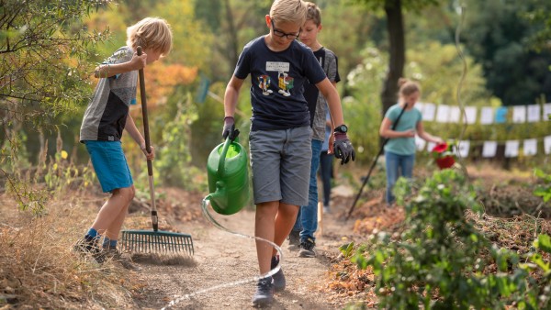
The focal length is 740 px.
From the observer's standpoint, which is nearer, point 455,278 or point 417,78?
point 455,278

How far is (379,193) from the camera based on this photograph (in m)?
9.16

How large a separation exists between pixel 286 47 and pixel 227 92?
1.47 ft

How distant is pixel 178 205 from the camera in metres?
7.62

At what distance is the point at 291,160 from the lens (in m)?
4.15

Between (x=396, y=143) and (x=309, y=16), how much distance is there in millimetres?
2859

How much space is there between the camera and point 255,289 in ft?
14.0

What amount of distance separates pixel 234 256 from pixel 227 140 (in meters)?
1.87

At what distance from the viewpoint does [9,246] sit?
12.4ft

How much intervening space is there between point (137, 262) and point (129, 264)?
0.21 m

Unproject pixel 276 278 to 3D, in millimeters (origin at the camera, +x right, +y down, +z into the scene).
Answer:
(8, 720, 4320)

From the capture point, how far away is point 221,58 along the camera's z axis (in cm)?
2647

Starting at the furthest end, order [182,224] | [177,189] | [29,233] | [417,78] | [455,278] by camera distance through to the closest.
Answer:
[417,78]
[177,189]
[182,224]
[29,233]
[455,278]

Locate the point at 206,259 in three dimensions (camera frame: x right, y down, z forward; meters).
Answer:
(-0.50, 0.75, 5.36)

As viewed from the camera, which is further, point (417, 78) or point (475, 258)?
point (417, 78)

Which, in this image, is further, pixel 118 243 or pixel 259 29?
pixel 259 29

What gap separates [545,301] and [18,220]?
3.32 m

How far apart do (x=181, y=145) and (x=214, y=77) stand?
52.4ft

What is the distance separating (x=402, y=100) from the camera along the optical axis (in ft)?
25.6

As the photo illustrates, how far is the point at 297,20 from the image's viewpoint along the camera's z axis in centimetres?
389

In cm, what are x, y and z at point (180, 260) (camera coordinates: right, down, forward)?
(-63, 70, 493)

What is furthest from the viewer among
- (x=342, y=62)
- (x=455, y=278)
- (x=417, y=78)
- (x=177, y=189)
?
(x=342, y=62)

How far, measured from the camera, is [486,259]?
399 centimetres
